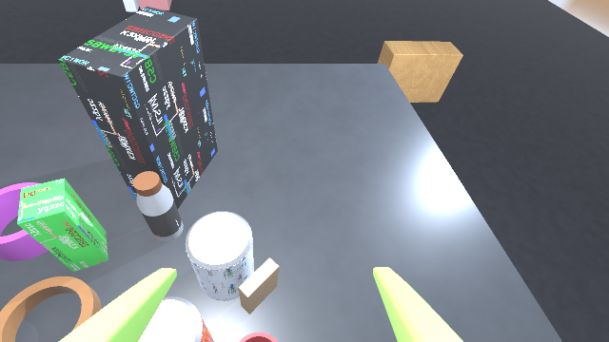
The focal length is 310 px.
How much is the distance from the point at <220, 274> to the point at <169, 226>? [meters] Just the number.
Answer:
0.138
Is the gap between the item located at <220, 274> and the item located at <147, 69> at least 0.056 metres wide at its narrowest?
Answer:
yes
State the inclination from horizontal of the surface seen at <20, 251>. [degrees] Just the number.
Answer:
90
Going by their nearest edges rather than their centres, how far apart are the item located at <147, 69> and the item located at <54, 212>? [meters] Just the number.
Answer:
0.062
